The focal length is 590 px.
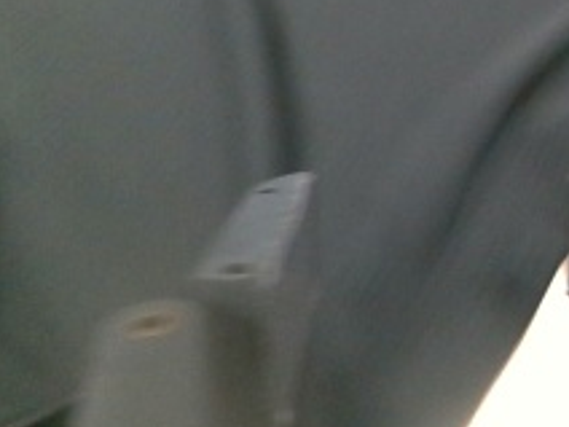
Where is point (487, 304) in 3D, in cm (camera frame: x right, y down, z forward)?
(5.2, 2.4, 14.6)

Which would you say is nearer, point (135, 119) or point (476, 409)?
point (476, 409)

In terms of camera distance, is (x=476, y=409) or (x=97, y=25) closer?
(x=476, y=409)

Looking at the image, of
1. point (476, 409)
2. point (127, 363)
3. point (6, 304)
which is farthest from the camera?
point (6, 304)

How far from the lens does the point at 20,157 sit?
20.2 centimetres

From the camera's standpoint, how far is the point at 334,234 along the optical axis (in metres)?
0.166

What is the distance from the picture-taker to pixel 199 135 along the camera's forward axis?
0.188 m

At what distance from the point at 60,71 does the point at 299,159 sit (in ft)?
0.301

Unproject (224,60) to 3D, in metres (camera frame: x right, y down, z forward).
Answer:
(-0.019, -0.050, 0.195)

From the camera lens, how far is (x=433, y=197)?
0.527 feet

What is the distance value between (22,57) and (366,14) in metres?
0.119

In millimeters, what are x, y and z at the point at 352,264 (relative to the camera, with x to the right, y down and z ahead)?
(19, 14, 161)

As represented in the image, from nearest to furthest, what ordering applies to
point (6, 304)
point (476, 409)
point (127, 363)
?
point (127, 363) → point (476, 409) → point (6, 304)

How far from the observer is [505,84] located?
0.168 metres

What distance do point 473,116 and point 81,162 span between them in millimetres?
122

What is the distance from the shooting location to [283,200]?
0.099 meters

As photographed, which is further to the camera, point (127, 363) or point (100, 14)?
point (100, 14)

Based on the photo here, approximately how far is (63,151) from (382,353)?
120 millimetres

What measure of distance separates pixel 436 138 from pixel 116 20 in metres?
0.121

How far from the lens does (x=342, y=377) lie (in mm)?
149

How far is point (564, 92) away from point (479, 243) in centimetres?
5.7

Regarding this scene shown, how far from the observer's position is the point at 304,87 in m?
0.187

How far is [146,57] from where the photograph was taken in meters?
0.204
